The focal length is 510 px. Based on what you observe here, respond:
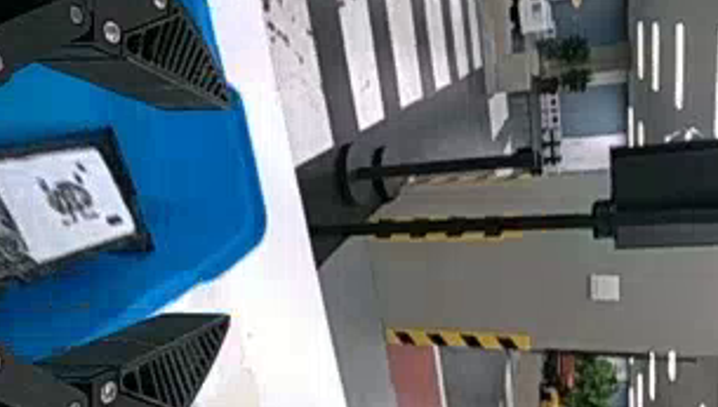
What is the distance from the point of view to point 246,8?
0.526 m

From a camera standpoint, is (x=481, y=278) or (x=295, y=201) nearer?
(x=295, y=201)

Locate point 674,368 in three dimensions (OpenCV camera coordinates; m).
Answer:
(5.032, 2.636, 7.645)

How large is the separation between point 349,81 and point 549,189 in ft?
3.994

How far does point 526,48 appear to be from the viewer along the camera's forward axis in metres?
9.307

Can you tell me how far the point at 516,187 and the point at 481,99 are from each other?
340.4 cm

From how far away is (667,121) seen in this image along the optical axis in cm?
799.0

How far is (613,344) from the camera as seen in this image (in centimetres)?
236.1

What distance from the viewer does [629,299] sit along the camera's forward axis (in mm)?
2270

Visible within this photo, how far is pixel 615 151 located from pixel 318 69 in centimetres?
131.6

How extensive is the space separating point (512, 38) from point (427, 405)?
24.455 feet

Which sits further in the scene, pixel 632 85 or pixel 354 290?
pixel 632 85

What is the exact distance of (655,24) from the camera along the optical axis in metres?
8.956

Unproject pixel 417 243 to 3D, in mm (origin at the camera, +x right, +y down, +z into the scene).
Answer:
(304, 205, 2584)

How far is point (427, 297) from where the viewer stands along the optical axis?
2.657 meters

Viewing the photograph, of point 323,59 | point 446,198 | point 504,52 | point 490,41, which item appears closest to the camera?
point 323,59

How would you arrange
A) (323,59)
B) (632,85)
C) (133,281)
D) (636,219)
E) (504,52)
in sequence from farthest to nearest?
(632,85)
(504,52)
(323,59)
(636,219)
(133,281)

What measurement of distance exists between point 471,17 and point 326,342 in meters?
5.680

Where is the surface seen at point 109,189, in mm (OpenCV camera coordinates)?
(-150, -8, 320)

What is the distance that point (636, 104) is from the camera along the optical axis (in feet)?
35.692

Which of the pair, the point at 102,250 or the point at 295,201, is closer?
the point at 102,250

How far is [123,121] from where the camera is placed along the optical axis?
1.250 ft

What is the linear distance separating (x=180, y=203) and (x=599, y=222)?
1.375 m
